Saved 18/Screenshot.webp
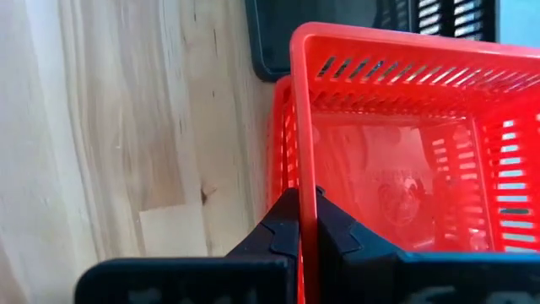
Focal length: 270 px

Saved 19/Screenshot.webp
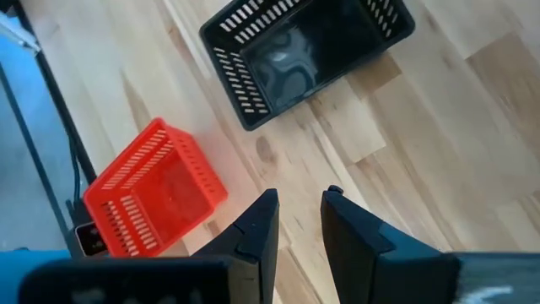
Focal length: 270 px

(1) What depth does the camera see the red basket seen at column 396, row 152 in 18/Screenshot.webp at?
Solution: 181 mm
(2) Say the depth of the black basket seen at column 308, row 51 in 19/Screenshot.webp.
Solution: 272 mm
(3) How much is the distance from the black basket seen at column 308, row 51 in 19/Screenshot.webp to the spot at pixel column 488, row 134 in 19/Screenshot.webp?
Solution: 174 mm
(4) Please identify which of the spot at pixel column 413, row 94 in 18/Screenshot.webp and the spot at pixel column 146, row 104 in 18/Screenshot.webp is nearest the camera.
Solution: The spot at pixel column 413, row 94 in 18/Screenshot.webp
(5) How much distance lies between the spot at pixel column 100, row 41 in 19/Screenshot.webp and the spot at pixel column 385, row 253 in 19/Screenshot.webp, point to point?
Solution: 454 mm
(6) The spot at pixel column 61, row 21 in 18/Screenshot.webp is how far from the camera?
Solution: 174 mm
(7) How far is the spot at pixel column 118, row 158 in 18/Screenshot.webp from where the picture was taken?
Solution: 193 mm
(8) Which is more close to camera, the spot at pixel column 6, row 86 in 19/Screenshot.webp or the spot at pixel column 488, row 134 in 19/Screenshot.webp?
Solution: The spot at pixel column 488, row 134 in 19/Screenshot.webp
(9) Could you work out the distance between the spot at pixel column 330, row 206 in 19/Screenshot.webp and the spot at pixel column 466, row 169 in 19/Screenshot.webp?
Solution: 200 mm
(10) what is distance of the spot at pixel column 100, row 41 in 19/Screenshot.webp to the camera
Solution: 380 mm
